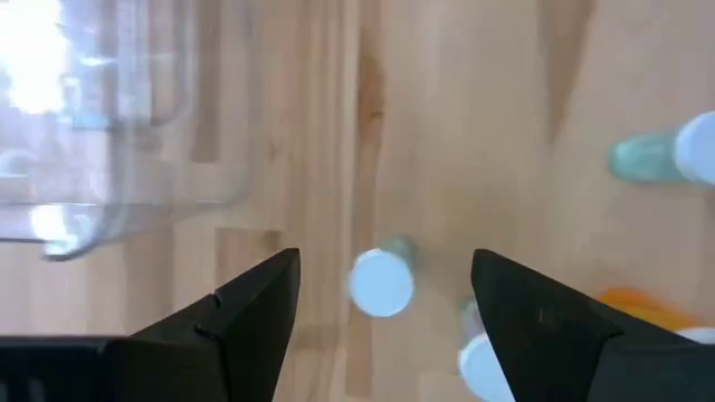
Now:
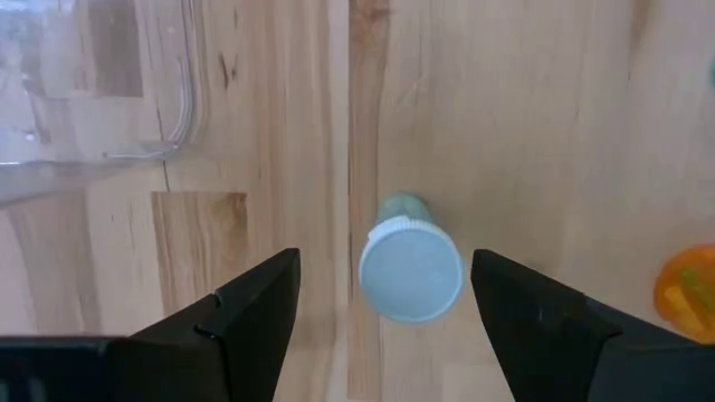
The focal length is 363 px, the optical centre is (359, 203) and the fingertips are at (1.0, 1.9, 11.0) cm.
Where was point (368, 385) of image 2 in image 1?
[362, 386]
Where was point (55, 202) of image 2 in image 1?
[152, 233]
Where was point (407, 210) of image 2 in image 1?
[392, 247]
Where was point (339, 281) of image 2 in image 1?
[342, 301]
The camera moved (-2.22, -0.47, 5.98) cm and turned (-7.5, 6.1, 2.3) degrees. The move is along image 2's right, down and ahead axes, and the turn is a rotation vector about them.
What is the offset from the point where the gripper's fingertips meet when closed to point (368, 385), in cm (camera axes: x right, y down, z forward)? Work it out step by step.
Match in image 1: (362, 386)
Lens distortion: small
Without the rotation = (362, 386) rotated by (7.5, -6.1, -2.3) degrees = (330, 331)
Disparity in y = 331 - 385 = -54 px
Pixels from centre = 331 - 203 = 128 px
Depth = (focal length * move down - pixels from centre * move ahead) / disparity = (363 * (-0.47) - 128 * 5.98) / (-54) = (-170.61 - 765.44) / (-54) = -936.05 / (-54) = 17.3 cm
Right of the camera = (x - centre x) * depth / focal length = (368 - 359) * 17.3 / 363 = 0.4 cm
Down from the camera = (y - centre y) * depth / focal length = (385 - 203) * 17.3 / 363 = 8.7 cm
From the fingertips = (right, down, depth) - fingertips = (0.4, 8.7, 17.3) - (1.0, 1.9, 11.0) = (-0.6, 6.8, 6.3) cm
Between the fingers? no
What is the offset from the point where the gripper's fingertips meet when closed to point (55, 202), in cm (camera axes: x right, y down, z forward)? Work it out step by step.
Match in image 1: (152, 233)
Lens distortion: small
Without the rotation = (152, 233) rotated by (7.5, -6.1, -2.3) degrees = (99, 195)
Disparity in x = 99 - 55 = 44 px
Pixels from centre = 99 - 359 = -260 px
Depth = (focal length * move right - pixels from centre * move ahead) / disparity = (363 * (-2.22) - (-260) * 5.98) / 44 = (-805.86 - (-1554.8)) / 44 = 748.94 / 44 = 17.0 cm
Right of the camera ~ -14.5 cm
Down from the camera ~ -0.1 cm
From the fingertips = (right, down, depth) - fingertips = (-14.5, -0.1, 17.0) - (1.0, 1.9, 11.0) = (-15.5, -2.0, 6.0) cm
Between the fingers? no
